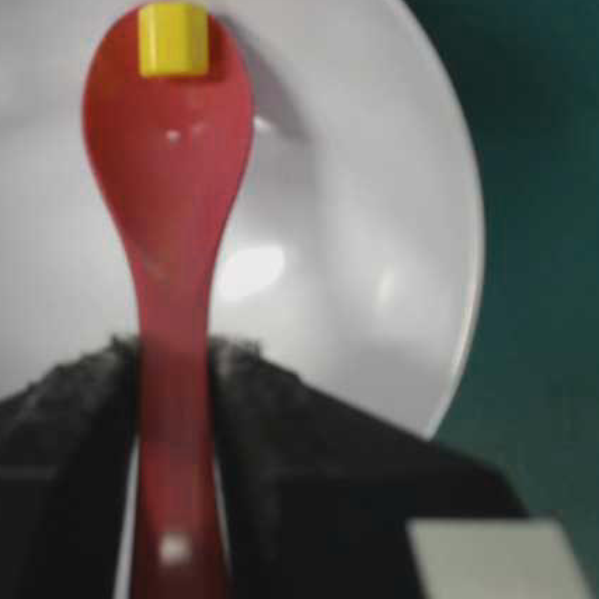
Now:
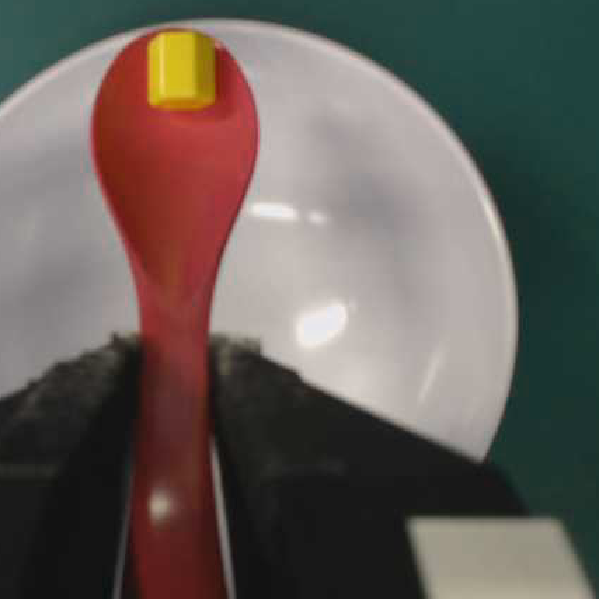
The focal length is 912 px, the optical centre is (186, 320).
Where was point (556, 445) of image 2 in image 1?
[514, 370]
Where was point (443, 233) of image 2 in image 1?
[410, 164]
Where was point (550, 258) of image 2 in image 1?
[541, 151]
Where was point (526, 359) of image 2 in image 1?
[496, 272]
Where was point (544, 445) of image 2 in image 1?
[502, 369]
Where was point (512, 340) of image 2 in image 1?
[472, 326]
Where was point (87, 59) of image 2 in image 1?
out of view
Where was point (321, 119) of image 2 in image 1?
out of view
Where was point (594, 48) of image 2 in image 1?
out of view
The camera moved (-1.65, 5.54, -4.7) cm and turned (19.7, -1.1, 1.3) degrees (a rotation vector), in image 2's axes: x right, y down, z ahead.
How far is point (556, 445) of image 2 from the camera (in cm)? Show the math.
In image 1: (514, 370)
Lens distortion: small
Corrected for the turn = (514, 370) rotated by (-19.7, 1.1, -1.3) degrees = (567, 697)
Disparity in y = 697 - 445 = 252 px
Pixels from centre = 697 - 320 = 377 px
Depth = (focal length * move down - pixels from centre * move ahead) / disparity = (912 * 5.54 - 377 * (-4.7)) / 252 = (5052.48 - (-1771.9)) / 252 = 6824.38 / 252 = 27.1 cm
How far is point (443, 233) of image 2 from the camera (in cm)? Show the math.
In image 1: (410, 164)
Lens distortion: small
Corrected for the turn = (410, 164) rotated by (-19.7, 1.1, -1.3) degrees = (429, 475)
Disparity in y = 475 - 233 = 242 px
Pixels from centre = 475 - 320 = 155 px
Depth = (focal length * move down - pixels from centre * move ahead) / disparity = (912 * 5.54 - 155 * (-4.7)) / 242 = (5052.48 - (-728.5)) / 242 = 5780.98 / 242 = 23.9 cm
